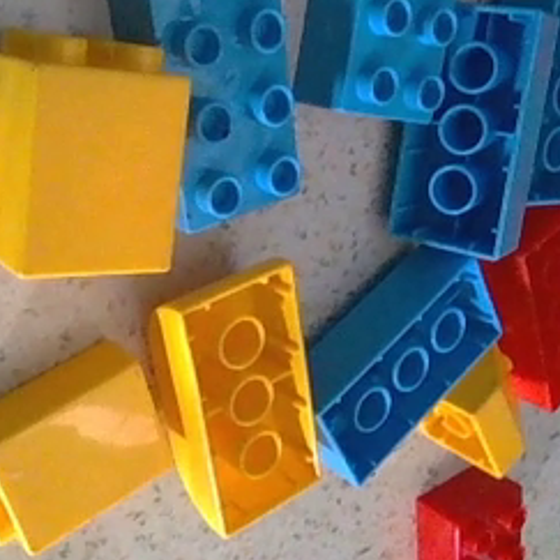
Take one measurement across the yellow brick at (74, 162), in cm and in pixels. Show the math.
Physical span ~ 4.3 cm
Edges: (66, 276), (83, 39)
Span in pixels = sqrt((83 - 66)**2 + (276 - 39)**2) = 238 px
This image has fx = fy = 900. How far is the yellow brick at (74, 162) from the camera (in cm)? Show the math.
Depth = focal length * physical span / span in pixels = 900 * 4.3 / 238 = 16.3 cm
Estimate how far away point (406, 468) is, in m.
0.29
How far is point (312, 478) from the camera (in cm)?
23.3
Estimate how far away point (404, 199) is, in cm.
24.8
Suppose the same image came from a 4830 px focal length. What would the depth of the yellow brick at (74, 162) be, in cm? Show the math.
Depth = focal length * physical span / span in pixels = 4830 * 4.3 / 238 = 87.3 cm
